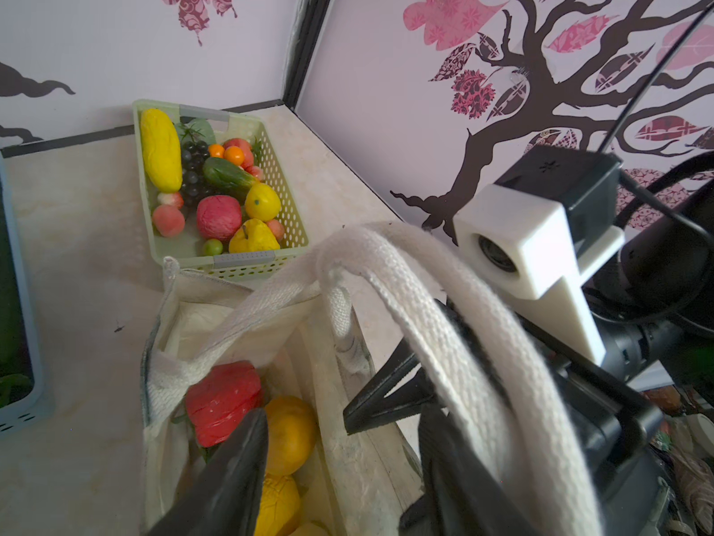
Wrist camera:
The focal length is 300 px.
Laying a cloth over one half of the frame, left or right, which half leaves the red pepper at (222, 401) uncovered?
Right
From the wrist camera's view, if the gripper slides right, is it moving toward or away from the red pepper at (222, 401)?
Away from
